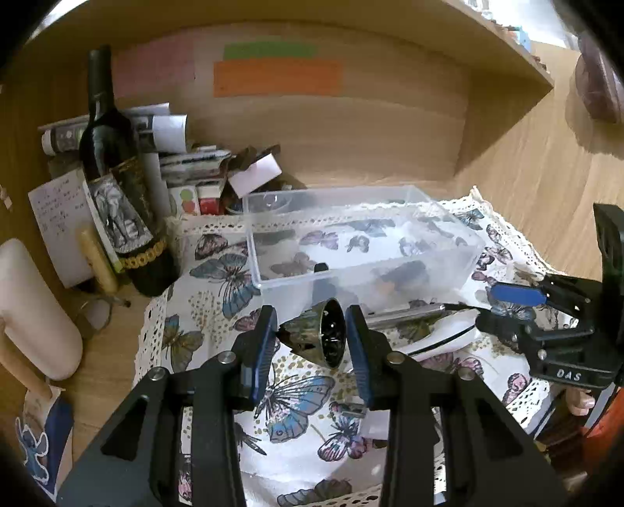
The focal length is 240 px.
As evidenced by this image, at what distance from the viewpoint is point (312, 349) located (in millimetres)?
108

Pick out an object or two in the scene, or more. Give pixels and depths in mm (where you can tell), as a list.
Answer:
- clear box [448,250]
- small metal cup [329,335]: 120 mm

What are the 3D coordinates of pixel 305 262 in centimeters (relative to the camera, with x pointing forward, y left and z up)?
(30.0, 0.8, -1.4)

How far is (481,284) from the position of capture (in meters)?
0.274

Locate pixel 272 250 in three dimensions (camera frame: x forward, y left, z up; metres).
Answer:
(0.318, 0.053, 0.002)

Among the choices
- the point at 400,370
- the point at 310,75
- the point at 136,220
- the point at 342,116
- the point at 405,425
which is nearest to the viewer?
the point at 405,425

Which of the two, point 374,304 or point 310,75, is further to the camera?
point 310,75

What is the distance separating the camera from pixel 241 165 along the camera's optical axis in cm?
30.1

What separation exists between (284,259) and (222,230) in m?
0.094

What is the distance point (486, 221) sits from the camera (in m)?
0.407

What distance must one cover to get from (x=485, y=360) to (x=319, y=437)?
0.611 feet

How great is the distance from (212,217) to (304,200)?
0.410ft

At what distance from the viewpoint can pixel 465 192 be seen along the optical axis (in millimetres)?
469

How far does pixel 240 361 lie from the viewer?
0.076m

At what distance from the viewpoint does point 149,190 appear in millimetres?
211

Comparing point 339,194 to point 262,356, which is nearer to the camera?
point 262,356

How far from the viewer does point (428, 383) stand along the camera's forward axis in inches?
2.54

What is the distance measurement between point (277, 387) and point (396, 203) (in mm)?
320
